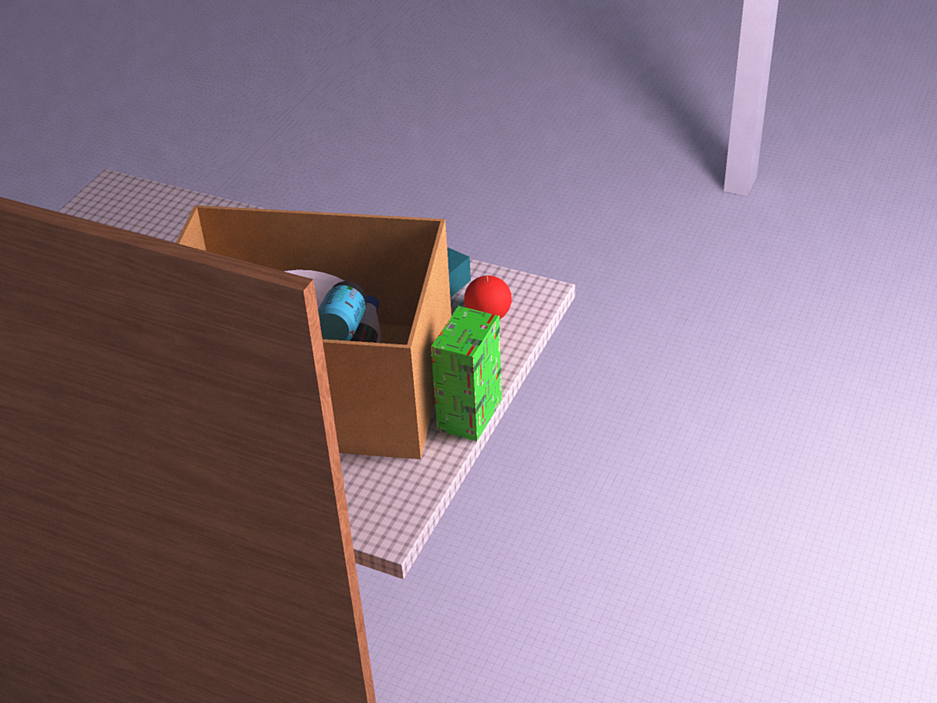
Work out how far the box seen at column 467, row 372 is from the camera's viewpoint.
6.3 feet from the camera.

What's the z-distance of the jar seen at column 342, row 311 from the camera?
6.3 feet or so.

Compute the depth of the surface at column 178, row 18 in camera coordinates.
14.7 feet from the camera.

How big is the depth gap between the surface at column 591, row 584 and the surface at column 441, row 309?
Around 1.9 feet deeper.

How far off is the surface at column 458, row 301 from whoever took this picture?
7.4 feet from the camera.

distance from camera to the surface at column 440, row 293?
Maybe 6.8 feet.

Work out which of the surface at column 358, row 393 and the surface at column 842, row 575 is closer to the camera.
The surface at column 358, row 393 is closer.

